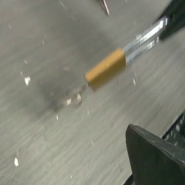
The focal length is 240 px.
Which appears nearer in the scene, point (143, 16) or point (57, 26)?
point (57, 26)

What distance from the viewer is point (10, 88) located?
29.6 centimetres

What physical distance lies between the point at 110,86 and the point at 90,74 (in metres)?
0.142

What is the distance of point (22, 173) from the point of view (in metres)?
0.269

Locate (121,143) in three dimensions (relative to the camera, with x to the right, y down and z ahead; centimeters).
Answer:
(4.2, 7.4, 35.8)

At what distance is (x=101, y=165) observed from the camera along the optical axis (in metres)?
0.327

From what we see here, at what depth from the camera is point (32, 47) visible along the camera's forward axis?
33.5 cm

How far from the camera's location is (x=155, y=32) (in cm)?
26.3

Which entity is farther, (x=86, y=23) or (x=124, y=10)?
(x=124, y=10)

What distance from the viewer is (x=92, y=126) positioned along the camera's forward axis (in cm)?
34.2

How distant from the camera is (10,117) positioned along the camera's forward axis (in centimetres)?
28.4

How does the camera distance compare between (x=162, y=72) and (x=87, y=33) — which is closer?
(x=87, y=33)

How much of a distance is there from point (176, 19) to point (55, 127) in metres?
0.185

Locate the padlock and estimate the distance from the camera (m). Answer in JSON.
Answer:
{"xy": [105, 67], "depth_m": 0.245}

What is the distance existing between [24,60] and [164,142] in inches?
9.84

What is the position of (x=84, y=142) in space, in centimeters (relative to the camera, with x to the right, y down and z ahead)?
(-1.1, 6.7, 32.6)

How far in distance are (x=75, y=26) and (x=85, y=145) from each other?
7.48 inches

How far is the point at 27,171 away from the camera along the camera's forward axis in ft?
0.895
